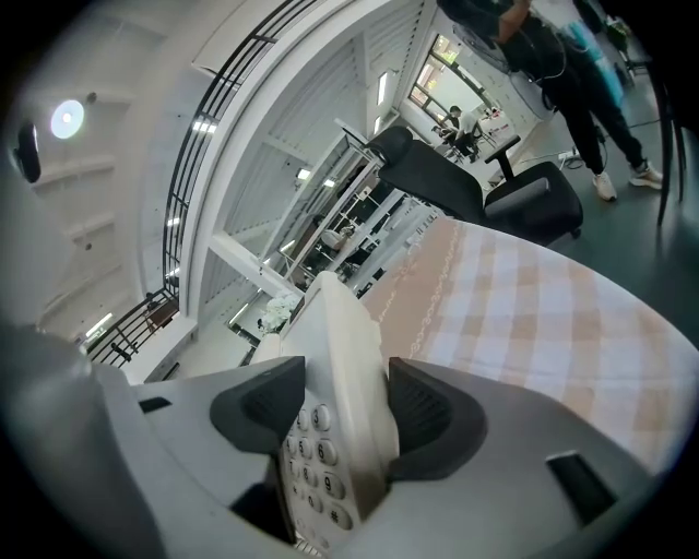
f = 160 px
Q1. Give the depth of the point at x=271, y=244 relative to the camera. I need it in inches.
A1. Approximately 77.9 in.

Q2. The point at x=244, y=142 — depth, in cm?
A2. Estimated at 129.5 cm.

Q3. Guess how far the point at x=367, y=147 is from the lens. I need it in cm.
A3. Looks like 65.3 cm.

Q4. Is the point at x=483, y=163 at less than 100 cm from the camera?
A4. no

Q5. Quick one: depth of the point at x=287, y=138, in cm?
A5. It's about 208.8 cm away.

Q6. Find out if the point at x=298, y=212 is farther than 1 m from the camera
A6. yes

